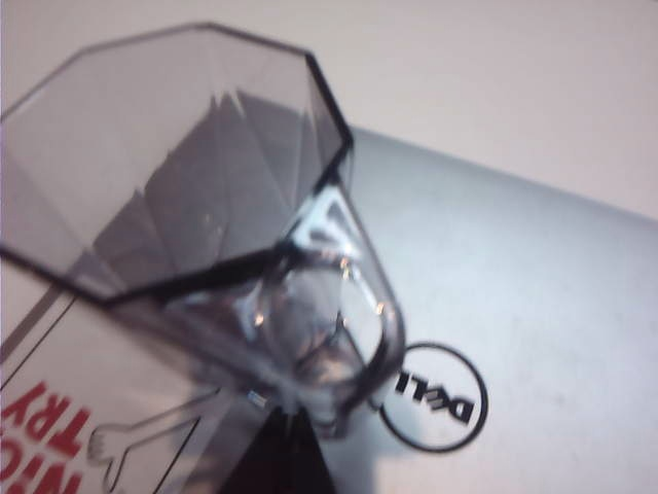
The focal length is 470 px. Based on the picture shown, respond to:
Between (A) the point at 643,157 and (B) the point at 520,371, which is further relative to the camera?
(A) the point at 643,157

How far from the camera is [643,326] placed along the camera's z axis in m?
0.181

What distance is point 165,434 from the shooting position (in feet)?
0.554

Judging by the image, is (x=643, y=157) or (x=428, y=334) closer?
(x=428, y=334)

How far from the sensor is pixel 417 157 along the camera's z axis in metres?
0.230

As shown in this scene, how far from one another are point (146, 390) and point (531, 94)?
259mm

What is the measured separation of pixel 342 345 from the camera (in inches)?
7.16

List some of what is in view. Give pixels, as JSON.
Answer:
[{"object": "water cup", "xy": [175, 154]}]

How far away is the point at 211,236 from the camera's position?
0.214 meters

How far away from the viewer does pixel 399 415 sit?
16.8cm

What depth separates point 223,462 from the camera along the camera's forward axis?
16.3 centimetres

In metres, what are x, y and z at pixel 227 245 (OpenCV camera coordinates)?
(-0.048, 0.000, 0.211)

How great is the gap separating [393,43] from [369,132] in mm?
106

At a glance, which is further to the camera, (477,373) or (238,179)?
(238,179)

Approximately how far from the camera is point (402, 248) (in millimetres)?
203

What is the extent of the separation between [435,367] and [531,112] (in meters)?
0.174

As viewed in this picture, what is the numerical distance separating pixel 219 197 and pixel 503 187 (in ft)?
0.441

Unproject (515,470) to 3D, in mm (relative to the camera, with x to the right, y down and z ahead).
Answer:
(61, 76, 158)
